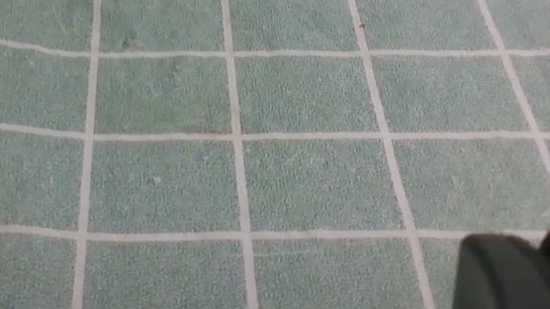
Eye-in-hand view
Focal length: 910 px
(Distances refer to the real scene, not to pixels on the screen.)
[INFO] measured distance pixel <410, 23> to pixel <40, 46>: 134 mm
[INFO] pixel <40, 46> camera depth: 313 mm
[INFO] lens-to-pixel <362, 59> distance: 325 mm
